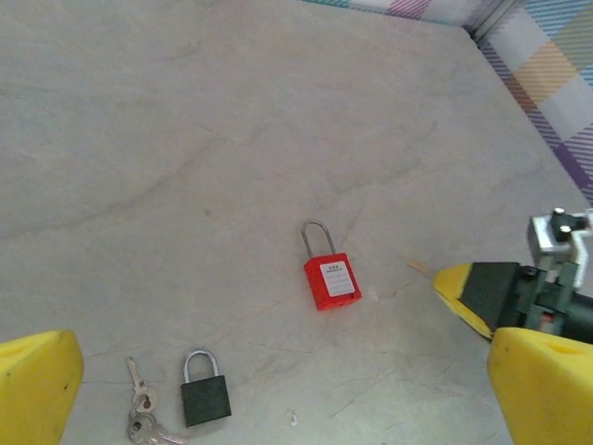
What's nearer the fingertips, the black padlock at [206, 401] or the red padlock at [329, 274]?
the black padlock
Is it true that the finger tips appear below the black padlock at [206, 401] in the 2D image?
no
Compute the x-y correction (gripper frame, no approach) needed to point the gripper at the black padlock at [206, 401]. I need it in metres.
left: 0.054 metres, down: 0.181 metres
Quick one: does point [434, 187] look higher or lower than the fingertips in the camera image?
higher
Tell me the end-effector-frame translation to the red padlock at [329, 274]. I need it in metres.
right: 0.044 metres, down: 0.149 metres, forward: 0.231 metres
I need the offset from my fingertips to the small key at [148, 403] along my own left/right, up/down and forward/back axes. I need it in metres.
left: 0.092 metres, down: 0.177 metres, forward: 0.120 metres
